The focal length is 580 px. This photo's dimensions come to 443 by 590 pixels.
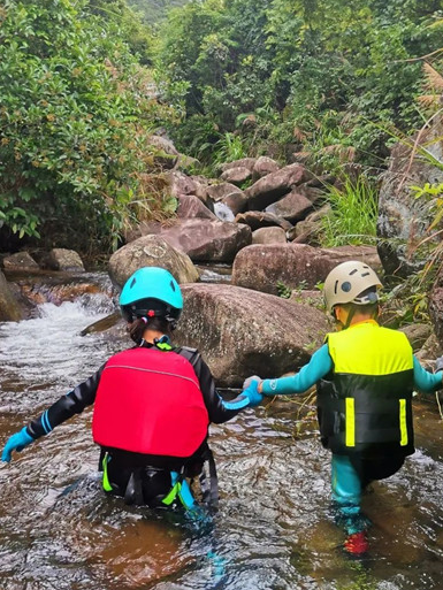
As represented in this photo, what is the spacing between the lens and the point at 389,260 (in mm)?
6410

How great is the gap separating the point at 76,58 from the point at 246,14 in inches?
587

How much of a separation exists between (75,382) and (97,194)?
17.2 ft

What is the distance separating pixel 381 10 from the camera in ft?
42.8

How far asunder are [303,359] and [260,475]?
1877mm

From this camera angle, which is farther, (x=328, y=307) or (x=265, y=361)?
(x=265, y=361)

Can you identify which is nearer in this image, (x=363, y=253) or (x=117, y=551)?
(x=117, y=551)

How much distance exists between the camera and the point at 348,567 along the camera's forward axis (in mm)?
2632

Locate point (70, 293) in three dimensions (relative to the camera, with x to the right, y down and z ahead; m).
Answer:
(-2.28, -0.01, 8.93)

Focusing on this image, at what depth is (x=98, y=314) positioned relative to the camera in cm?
866

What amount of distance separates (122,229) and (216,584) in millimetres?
9647

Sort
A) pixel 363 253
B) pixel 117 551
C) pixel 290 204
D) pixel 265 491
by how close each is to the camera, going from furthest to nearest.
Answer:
pixel 290 204
pixel 363 253
pixel 265 491
pixel 117 551

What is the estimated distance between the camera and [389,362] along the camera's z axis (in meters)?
2.86

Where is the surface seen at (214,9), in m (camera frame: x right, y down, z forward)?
(-0.24, -11.49, 23.77)

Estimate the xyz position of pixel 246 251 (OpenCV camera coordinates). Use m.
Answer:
(0.39, -0.65, 8.64)

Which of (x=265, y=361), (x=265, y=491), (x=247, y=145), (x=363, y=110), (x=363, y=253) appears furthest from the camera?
(x=247, y=145)

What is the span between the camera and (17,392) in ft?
17.6

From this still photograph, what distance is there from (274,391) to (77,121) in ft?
25.3

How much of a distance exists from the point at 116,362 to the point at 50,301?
6331 millimetres

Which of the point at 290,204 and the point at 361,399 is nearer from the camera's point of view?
the point at 361,399

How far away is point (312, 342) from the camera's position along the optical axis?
17.9 feet

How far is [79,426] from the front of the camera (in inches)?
178

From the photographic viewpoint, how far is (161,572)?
2621 mm
